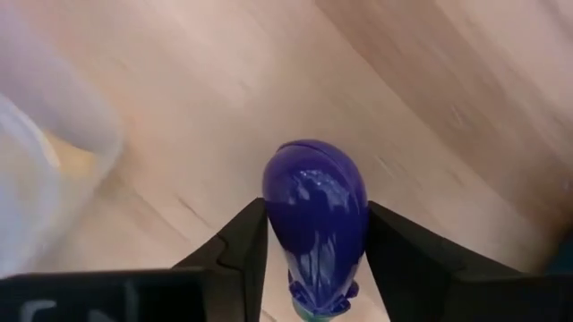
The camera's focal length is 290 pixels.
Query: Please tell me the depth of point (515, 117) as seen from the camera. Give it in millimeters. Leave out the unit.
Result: 103
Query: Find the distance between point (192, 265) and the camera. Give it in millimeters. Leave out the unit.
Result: 61
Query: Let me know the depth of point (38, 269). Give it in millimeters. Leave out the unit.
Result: 161
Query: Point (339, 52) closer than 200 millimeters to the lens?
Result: Yes.
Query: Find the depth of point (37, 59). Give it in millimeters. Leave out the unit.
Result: 123
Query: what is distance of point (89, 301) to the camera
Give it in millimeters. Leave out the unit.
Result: 36
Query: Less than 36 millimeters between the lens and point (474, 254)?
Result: No.
